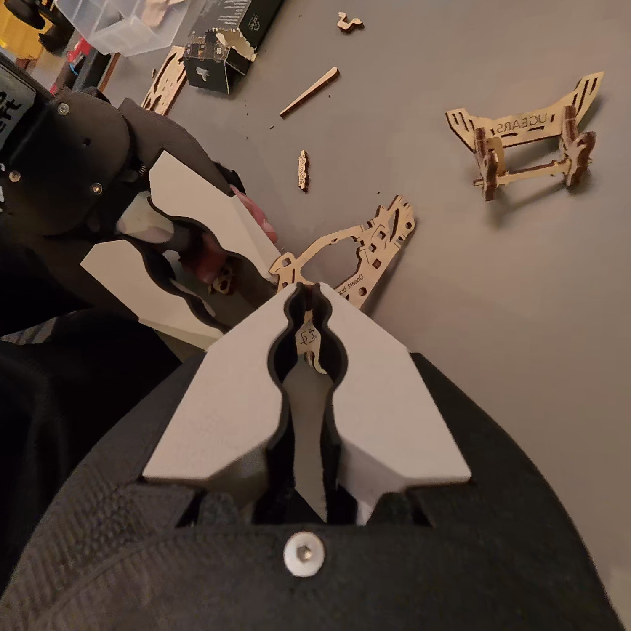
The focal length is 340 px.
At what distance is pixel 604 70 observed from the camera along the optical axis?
147 millimetres

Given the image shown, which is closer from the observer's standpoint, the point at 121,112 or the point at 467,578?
the point at 467,578

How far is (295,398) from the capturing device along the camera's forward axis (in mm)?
193

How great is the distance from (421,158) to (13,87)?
0.629 feet

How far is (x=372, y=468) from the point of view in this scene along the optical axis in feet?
0.217

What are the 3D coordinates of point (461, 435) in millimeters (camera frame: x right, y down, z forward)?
(31, 25, 72)

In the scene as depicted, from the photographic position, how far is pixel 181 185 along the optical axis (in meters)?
0.163

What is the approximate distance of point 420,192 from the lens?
182mm

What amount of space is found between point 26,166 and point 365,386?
0.196m

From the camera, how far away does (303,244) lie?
22.2cm

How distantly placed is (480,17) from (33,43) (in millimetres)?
1658

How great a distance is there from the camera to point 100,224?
16.6cm

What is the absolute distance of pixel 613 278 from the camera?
12.6cm

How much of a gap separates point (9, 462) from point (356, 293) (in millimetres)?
222

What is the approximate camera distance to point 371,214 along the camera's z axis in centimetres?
19.7

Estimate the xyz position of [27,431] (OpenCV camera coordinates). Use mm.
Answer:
(-181, 73, 209)

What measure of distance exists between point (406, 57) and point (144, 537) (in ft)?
0.871

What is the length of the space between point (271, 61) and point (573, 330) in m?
0.318

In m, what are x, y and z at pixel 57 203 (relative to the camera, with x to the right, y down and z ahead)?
(-0.125, -0.054, 0.162)

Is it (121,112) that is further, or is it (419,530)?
(121,112)
